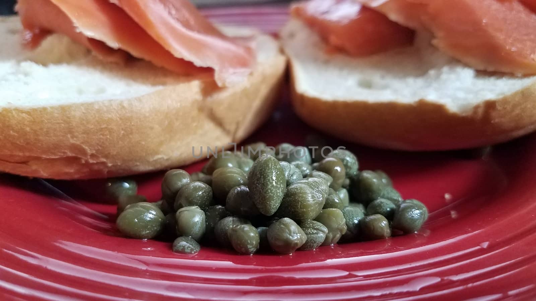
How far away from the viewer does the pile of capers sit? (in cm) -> 9.9
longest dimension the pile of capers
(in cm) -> 6.0
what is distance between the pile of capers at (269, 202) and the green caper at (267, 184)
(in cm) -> 0.3
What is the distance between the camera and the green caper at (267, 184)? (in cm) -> 10.0
